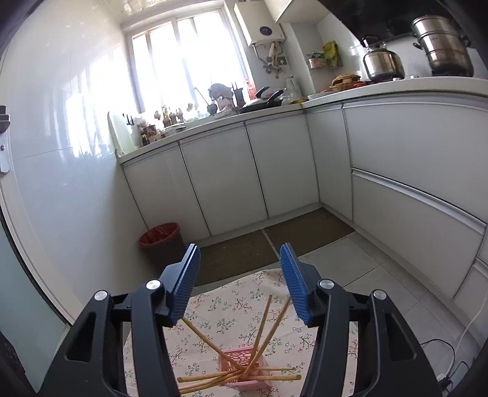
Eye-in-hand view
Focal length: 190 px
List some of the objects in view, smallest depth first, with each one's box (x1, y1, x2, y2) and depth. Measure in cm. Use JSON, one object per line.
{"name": "trash can", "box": [139, 222, 186, 272], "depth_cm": 88.3}
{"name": "brown floor mat", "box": [196, 230, 278, 286], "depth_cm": 110.1}
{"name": "black frying pan", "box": [239, 87, 283, 114], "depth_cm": 111.1}
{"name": "brown floor mat", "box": [265, 208, 354, 256], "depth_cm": 111.3}

